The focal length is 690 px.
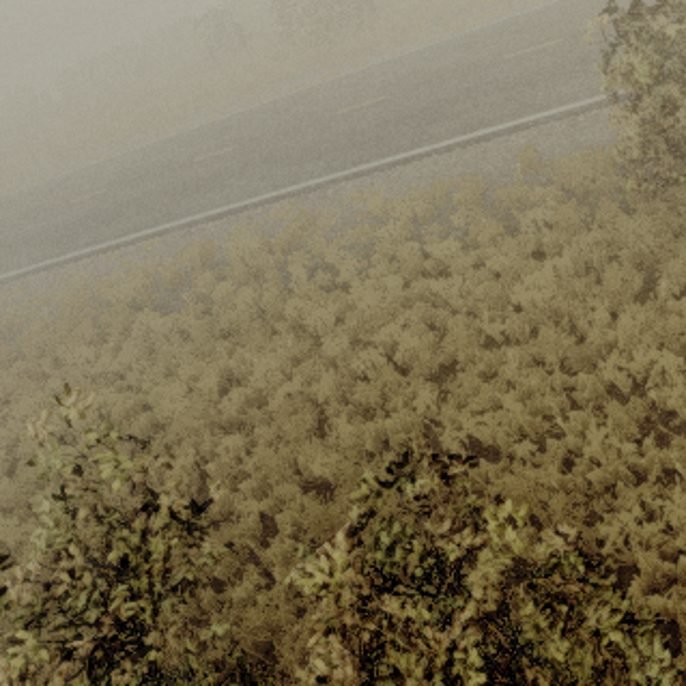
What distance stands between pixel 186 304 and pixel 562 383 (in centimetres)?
838

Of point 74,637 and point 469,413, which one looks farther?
point 469,413

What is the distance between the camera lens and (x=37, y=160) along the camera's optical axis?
31761mm

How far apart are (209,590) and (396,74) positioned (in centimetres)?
1499

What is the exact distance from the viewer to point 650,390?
7.86 meters

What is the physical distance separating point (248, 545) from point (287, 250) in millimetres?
6761

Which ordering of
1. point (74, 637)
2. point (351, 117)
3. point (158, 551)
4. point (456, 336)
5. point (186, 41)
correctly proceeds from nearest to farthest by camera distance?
1. point (158, 551)
2. point (74, 637)
3. point (456, 336)
4. point (351, 117)
5. point (186, 41)

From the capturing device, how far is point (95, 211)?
21.3m

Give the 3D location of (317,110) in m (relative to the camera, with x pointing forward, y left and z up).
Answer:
(19.67, 0.76, 6.95)

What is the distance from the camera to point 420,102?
1684 centimetres

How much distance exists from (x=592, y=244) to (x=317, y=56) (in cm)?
1620

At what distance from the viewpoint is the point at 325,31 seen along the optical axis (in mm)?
23955

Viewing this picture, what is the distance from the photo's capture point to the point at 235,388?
11647mm

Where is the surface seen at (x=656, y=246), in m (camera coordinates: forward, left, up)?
(9.77, -4.67, 1.45)

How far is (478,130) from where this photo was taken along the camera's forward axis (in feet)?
47.8

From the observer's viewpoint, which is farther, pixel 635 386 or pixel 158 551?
pixel 635 386

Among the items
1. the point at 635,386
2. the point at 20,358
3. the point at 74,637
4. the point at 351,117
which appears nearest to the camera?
the point at 74,637

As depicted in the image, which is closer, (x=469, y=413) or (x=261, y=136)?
(x=469, y=413)

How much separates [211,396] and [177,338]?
2.49 meters

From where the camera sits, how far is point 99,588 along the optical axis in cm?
545
